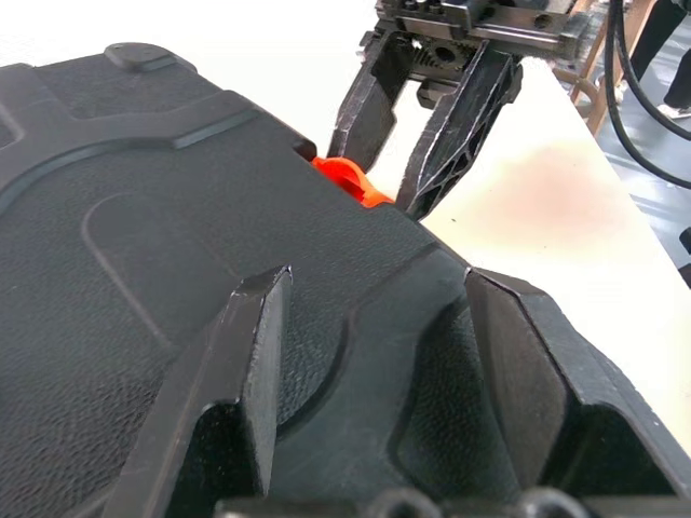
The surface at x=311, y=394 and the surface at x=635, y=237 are 23.1 cm apart.
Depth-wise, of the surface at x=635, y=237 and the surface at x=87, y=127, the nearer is the surface at x=87, y=127.
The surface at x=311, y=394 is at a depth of 9.1 cm.
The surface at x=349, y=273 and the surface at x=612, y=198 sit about 22.5 cm from each other.
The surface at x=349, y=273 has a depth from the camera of 11.8 cm.
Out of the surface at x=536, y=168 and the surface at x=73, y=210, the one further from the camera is the surface at x=536, y=168.
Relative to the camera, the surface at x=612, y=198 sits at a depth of 26.3 cm.
